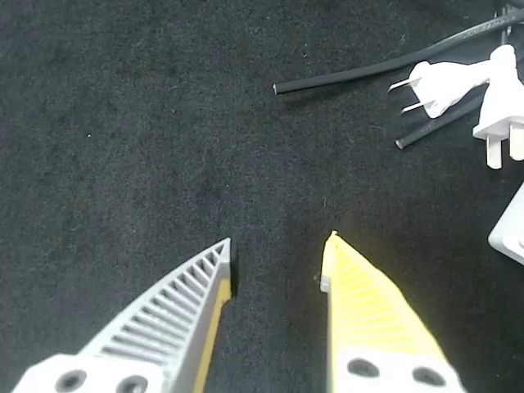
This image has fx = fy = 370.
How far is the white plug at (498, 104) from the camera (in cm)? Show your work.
True size ~ 5.3 cm
Endpoints: (498, 47), (498, 169)
Size in pixels = 169 - 47 = 122 px
Depth = focal length * true size / size in pixels = 370 * 5.3 / 122 = 16.1 cm
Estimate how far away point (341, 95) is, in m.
0.176
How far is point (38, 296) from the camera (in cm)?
17.2
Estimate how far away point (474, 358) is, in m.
0.146
